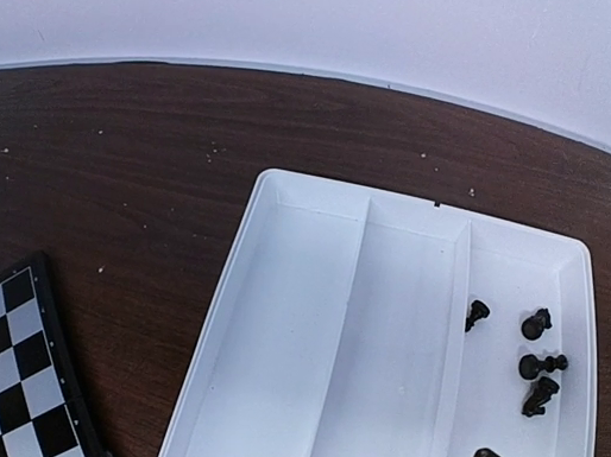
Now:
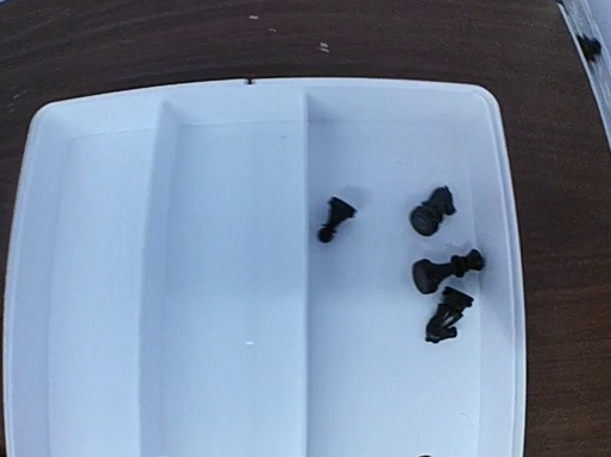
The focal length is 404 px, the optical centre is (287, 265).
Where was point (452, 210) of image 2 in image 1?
[549, 325]
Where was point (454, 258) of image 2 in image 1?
[548, 358]
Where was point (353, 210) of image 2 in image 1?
[488, 312]
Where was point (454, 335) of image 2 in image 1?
[543, 413]
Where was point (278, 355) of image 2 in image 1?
[420, 407]
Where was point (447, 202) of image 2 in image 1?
[547, 319]
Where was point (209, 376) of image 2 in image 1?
[363, 414]
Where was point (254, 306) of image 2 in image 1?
[408, 367]
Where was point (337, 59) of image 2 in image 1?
[478, 203]
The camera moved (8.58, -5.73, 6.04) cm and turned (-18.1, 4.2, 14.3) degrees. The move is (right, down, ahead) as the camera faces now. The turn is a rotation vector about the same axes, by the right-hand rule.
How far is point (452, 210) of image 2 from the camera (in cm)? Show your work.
Match in image 1: (549, 325)
Lens distortion: too large to triangulate
Depth by eye ≈ 21.4 cm
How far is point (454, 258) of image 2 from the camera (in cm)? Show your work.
Match in image 1: (548, 358)
Lens distortion: too large to triangulate
Depth by eye ≈ 20.7 cm
